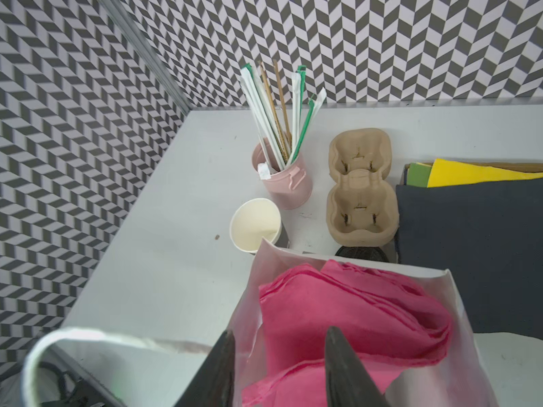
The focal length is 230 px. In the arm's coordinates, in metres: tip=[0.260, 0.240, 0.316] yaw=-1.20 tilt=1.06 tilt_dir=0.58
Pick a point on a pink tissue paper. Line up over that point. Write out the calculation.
Pink tissue paper: pixel (348, 317)
Spot straight below the gripper: (268, 342)
Offset right in the picture ≈ 0.030 m
Offset up in the picture ≈ 0.014 m
Picture right, in the arm's axes = (cos(yaw), sin(yaw)) = (cos(-1.20), sin(-1.20)) = (0.362, -0.932)
Picture up, in the arm's axes = (-sin(yaw), cos(yaw)) = (0.932, 0.362)
Move = offset right * picture right + offset up * picture up = 0.030 * (0.362, -0.932) + 0.014 * (0.932, 0.362) = (0.024, -0.023) m
Target = tip + move = (0.260, 0.240) + (0.024, -0.023) = (0.284, 0.217) m
Distance to move = sqrt(0.024^2 + (-0.023)^2) = 0.033 m
Lined up before moving (within 0.02 m)? 0.033 >= 0.02, so no
